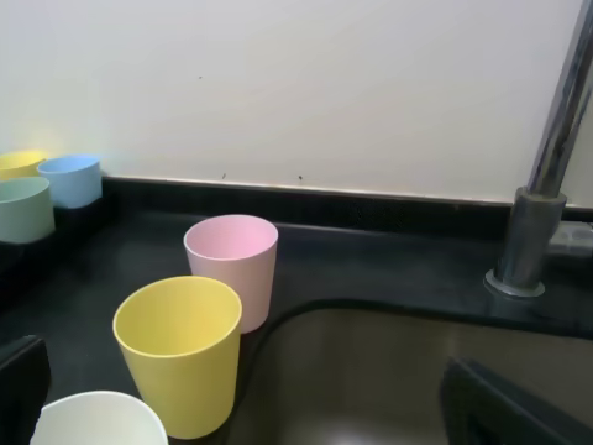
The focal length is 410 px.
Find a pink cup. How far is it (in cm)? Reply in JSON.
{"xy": [232, 267], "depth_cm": 31.3}
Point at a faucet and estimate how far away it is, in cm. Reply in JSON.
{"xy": [565, 136], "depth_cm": 33.7}
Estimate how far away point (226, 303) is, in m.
0.275
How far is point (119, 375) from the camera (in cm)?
31.8
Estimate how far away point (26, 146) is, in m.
0.603
